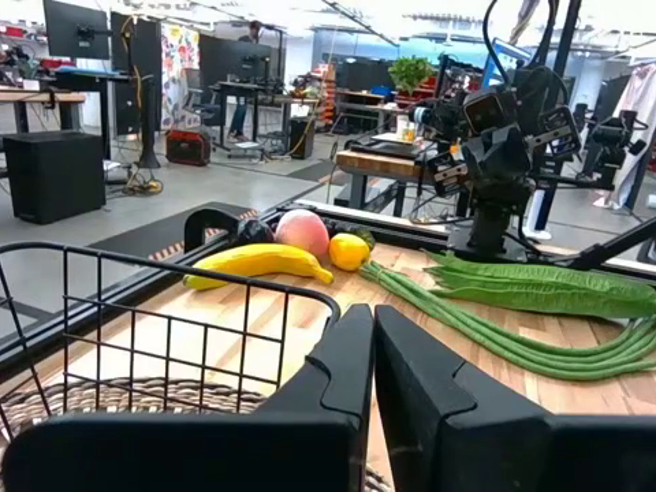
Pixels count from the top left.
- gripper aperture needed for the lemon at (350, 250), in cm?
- Around 5.4 cm
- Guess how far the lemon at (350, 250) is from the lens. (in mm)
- Around 615 mm
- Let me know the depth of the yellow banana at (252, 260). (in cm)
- Around 55.8 cm
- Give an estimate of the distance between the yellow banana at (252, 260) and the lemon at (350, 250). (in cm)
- Around 13.8 cm
